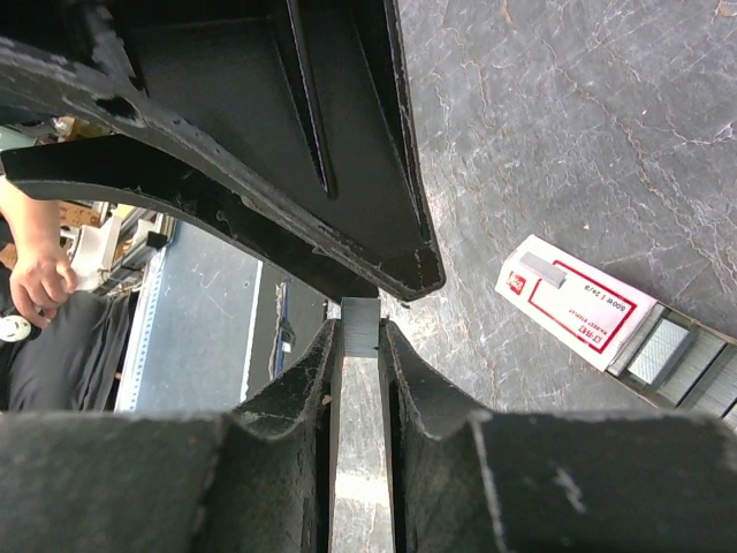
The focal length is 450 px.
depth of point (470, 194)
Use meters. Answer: 0.30 meters
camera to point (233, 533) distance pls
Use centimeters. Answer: 4 centimeters
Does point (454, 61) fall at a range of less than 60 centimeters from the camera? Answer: yes
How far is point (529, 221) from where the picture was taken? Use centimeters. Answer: 26 centimeters
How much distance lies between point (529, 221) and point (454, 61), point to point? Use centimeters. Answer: 16 centimeters
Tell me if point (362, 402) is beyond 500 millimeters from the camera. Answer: no
